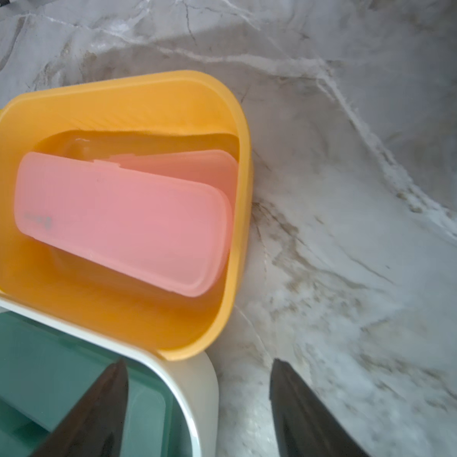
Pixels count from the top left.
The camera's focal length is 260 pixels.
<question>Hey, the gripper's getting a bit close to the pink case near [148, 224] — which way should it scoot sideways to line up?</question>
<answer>left</answer>
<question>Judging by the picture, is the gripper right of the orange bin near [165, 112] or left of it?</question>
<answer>right</answer>
